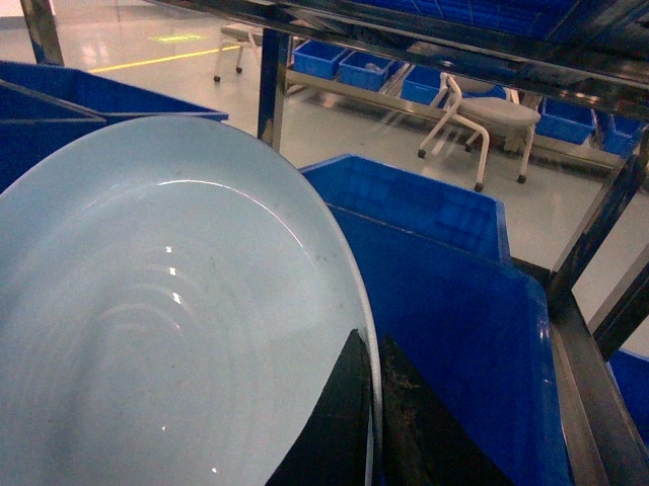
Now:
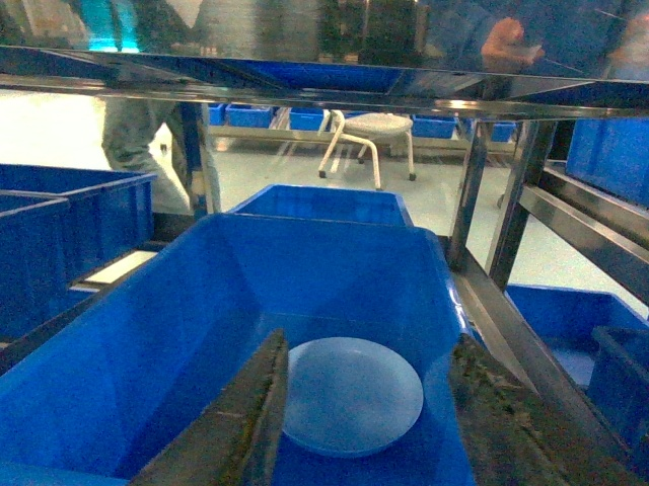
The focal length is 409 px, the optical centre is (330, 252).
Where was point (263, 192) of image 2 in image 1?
[334, 161]
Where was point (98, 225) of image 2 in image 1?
hidden
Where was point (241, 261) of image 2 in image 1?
hidden
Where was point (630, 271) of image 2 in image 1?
out of view
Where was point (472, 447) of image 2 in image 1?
on the gripper
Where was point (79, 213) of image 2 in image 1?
hidden
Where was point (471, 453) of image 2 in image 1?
on the gripper
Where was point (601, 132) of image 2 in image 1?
out of view
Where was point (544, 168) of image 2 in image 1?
out of view
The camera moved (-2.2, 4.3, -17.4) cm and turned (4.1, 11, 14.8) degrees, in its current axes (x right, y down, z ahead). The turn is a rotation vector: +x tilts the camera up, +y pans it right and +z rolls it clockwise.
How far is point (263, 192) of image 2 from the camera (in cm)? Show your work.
In image 1: (334, 161)
Lens distortion: small
Corrected for the turn = (334, 161) rotated by (-4.1, -11, -14.8) degrees = (236, 202)
Disparity in x = 236 - 263 = -27 px
Pixels from centre = 236 - 330 = -94 px
Depth = (focal length * move right - pixels from centre * move ahead) / disparity = (409 * (-2.2) - (-94) * (-17.4)) / (-27) = (-899.8 - 1635.6) / (-27) = -2535.4 / (-27) = 93.9 cm
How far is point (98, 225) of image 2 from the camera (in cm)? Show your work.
In image 1: hidden, so can't triangulate
Estimated depth: about 86.5 cm
